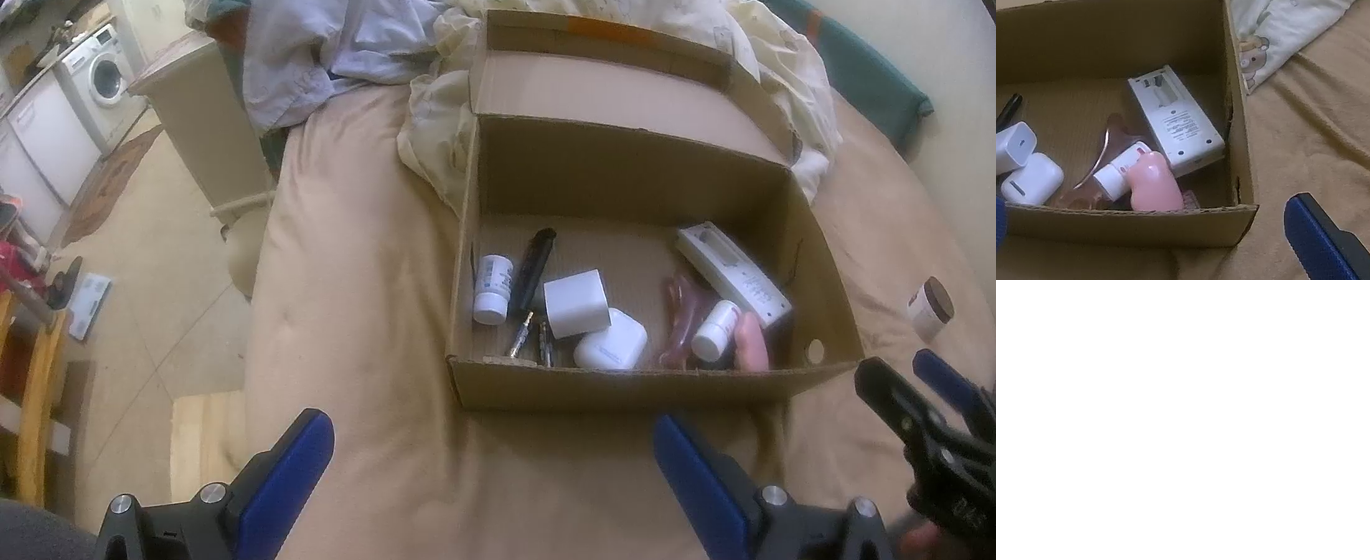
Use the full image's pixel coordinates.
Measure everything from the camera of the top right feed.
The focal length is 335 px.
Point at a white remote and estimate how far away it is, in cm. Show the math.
Position in the image: (1175, 117)
Edge pixels: (1151, 131), (1199, 105)
Apparent size = √((1199 - 1151)² + (131 - 105)²) = 55 px
True size ≈ 4.6 cm
Depth = focal length · true size / apparent size = 335 · 4.6 / 55 = 28.0 cm
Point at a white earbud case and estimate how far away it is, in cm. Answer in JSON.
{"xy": [1032, 186], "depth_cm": 26.6}
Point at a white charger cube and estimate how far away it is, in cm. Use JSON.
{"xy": [1009, 146], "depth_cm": 26.9}
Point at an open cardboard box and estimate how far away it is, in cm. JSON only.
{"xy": [1096, 227], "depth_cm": 19.7}
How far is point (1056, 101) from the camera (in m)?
0.347
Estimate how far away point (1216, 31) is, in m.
0.295
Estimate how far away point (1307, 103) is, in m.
0.297
